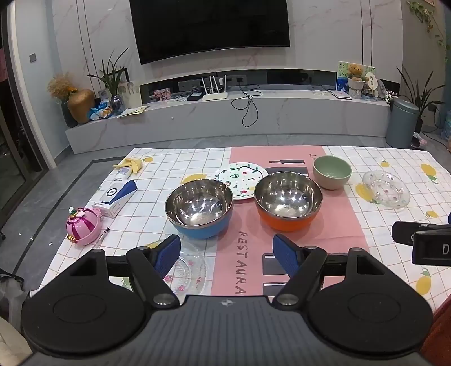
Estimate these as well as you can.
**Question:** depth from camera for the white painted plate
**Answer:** 51.1 cm

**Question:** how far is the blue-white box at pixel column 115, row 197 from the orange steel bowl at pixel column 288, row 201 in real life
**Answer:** 40.2 cm

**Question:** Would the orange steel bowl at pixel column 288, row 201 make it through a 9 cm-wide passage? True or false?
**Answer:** False

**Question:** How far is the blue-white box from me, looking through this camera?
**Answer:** 47.3 cm

